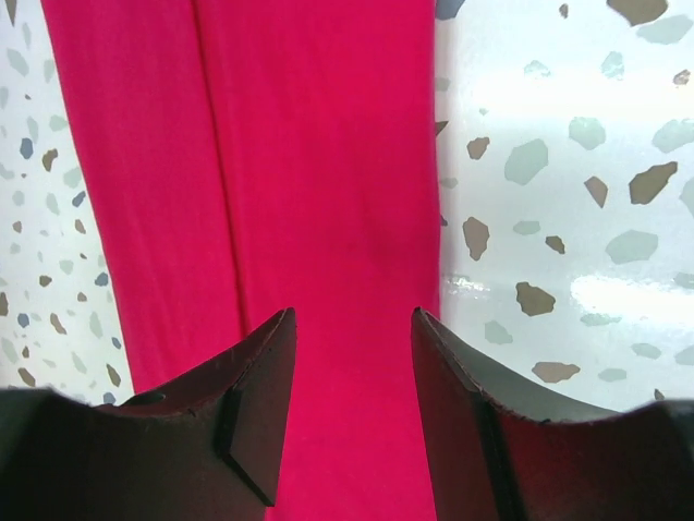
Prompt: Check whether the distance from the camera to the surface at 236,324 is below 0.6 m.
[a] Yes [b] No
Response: a

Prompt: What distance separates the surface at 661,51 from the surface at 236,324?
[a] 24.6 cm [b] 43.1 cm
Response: a

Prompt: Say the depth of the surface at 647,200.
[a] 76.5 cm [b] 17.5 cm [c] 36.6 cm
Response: b

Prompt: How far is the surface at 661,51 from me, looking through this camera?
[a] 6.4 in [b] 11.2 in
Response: a

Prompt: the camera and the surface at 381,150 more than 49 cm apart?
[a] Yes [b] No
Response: b

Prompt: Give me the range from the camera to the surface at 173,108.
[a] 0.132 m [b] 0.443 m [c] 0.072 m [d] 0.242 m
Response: d

